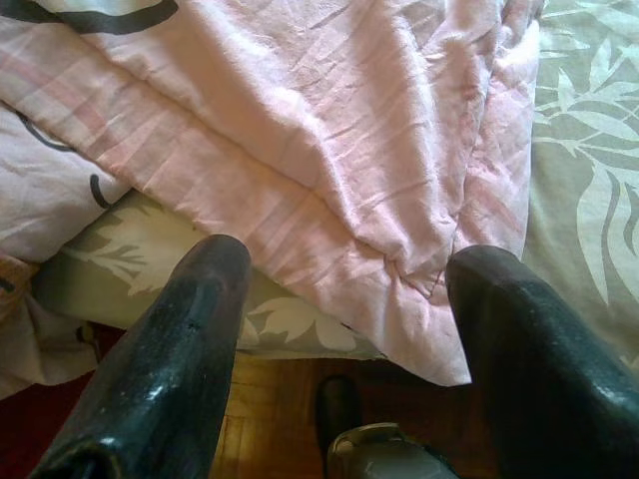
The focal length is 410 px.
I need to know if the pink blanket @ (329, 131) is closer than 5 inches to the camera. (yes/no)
No

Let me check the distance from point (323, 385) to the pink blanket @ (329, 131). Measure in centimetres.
Straight line: 52.0 centimetres.

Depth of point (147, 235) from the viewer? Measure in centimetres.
About 24.8 centimetres.

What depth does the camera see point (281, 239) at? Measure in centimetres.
I'd say 23.7 centimetres.

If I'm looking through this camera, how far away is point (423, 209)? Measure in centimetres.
I'd say 22.8 centimetres.

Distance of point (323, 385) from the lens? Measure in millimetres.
Estimated at 654 millimetres.

